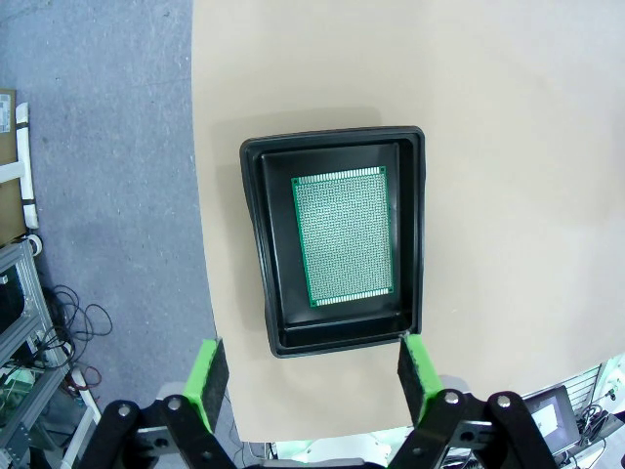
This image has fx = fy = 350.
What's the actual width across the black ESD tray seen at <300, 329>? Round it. 0.13 m or so.
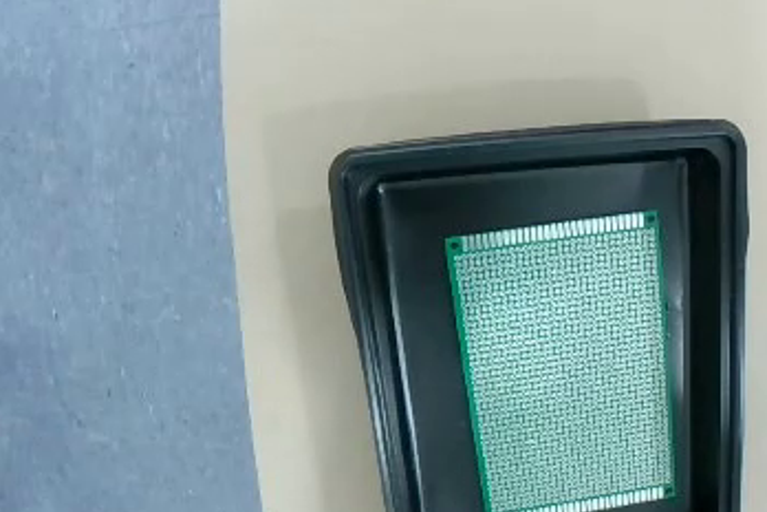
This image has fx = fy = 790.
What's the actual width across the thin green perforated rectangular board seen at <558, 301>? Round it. 0.08 m or so.
